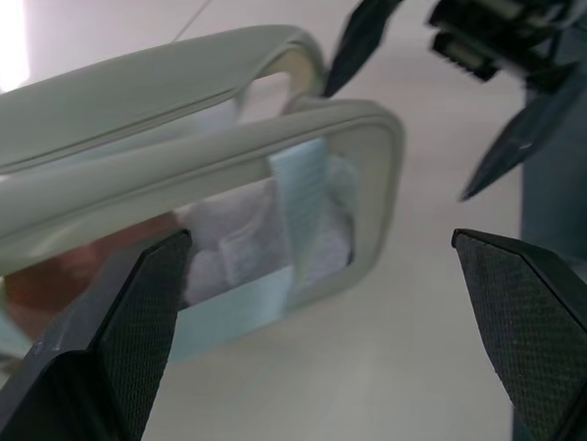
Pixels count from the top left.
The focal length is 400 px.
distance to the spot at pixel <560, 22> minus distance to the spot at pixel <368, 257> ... -86 mm
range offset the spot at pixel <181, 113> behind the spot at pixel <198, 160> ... 32 mm
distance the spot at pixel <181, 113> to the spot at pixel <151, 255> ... 108 mm
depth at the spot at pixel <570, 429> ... 62 mm
